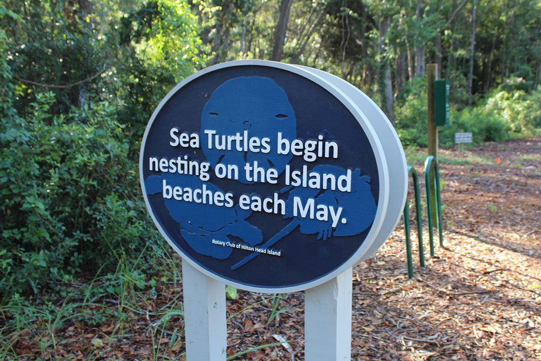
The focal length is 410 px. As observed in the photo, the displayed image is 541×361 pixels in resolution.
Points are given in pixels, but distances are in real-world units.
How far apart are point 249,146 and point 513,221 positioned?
5.25m

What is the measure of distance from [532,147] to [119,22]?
13795 millimetres

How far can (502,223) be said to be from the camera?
552cm

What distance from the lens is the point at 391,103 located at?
1554 cm

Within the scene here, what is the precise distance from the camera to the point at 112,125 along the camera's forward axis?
12.4ft

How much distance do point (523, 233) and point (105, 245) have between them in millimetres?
4870

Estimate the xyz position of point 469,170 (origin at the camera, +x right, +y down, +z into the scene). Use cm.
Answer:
(453, -22, 935)

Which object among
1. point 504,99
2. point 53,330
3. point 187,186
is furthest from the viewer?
point 504,99

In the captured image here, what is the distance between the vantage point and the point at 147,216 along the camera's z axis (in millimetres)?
3711

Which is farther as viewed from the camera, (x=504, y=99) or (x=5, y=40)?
(x=504, y=99)

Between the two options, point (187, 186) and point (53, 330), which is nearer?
point (187, 186)

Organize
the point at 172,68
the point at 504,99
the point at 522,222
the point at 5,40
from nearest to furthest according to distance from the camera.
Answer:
the point at 5,40
the point at 172,68
the point at 522,222
the point at 504,99

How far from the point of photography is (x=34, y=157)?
301 cm

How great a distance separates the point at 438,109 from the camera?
495 cm

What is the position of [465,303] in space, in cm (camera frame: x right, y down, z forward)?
(158, 100, 333)

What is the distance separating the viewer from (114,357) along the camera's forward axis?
2486 millimetres

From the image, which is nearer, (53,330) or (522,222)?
(53,330)

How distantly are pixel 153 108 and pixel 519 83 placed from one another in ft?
93.9

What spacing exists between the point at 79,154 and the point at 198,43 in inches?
75.1

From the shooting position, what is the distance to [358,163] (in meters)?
1.50

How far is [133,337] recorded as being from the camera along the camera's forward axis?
2717mm

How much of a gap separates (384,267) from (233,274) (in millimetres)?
2571

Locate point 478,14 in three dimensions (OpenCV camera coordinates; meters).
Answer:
(14.15, -11.27, 27.86)
